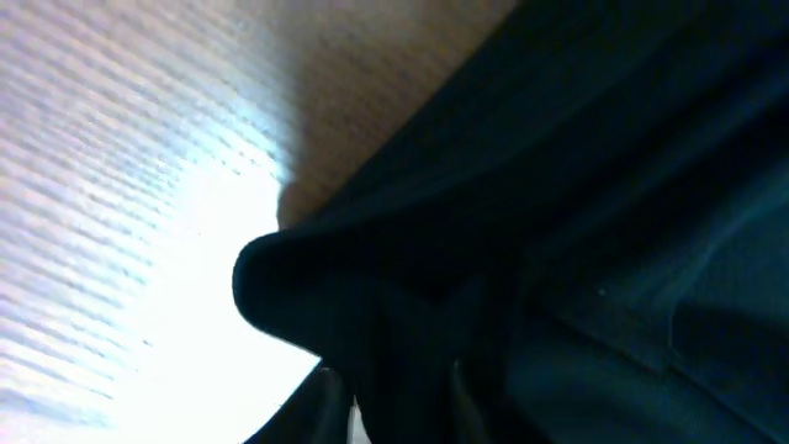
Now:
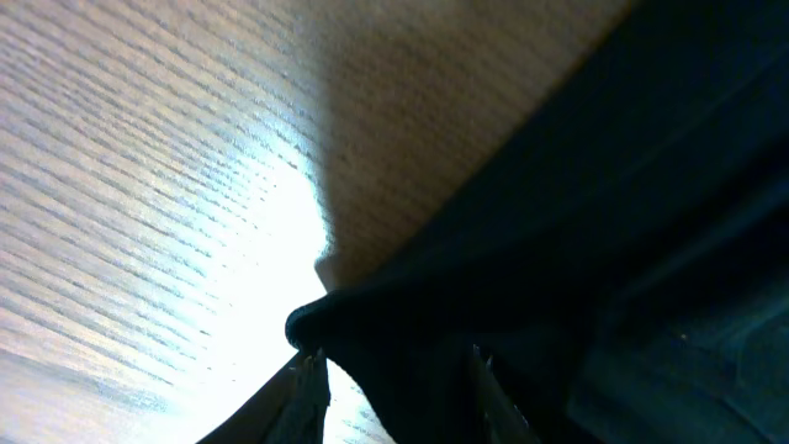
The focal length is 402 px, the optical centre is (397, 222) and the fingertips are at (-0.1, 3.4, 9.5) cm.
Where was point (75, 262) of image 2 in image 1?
[2, 273]
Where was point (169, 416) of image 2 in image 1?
[111, 431]
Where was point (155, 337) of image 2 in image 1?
[94, 350]
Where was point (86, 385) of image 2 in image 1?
[18, 404]
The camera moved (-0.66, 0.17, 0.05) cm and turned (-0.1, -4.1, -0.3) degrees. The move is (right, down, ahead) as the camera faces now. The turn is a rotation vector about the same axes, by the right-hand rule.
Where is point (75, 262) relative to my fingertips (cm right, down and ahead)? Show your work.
In image 1: (2, 273)
Lens distortion: small
With the camera's turn undone = (2, 273) rotated by (0.1, 4.1, 0.3) degrees = (55, 267)
Parallax in x = 55 - 75 = -20 px
Pixels from centre = 55 - 397 = -342 px
Depth = (focal length * move right - pixels from centre * move ahead) / parallax = (402 * (-0.66) - (-342) * 0.05) / (-20) = (-265.32 - (-17.1)) / (-20) = -248.22 / (-20) = 12.4 cm
Right of the camera ≈ -10.1 cm
Down from the camera ≈ 1.2 cm
From the fingertips = (right, down, depth) - fingertips = (-10.1, 1.2, 12.4) - (-0.1, 3.4, 9.5) = (-10.0, -2.2, 2.9) cm
Between the fingers? no
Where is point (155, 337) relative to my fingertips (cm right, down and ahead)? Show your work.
In image 1: (94, 350)
Lens distortion: small
With the camera's turn undone = (94, 350) rotated by (0.1, 4.1, 0.3) degrees = (136, 342)
Parallax in x = 136 - 155 = -19 px
Pixels from centre = 136 - 397 = -261 px
Depth = (focal length * move right - pixels from centre * move ahead) / parallax = (402 * (-0.66) - (-261) * 0.05) / (-19) = (-265.32 - (-13.05)) / (-19) = -252.27 / (-19) = 13.3 cm
Right of the camera = (x - centre x) * depth / focal length = (155 - 397) * 13.3 / 402 = -8.0 cm
Down from the camera = (y - centre y) * depth / focal length = (337 - 222) * 13.3 / 402 = 3.8 cm
From the fingertips = (right, down, depth) - fingertips = (-8.0, 3.8, 13.3) - (-0.1, 3.4, 9.5) = (-7.9, 0.4, 3.8) cm
Between the fingers? no
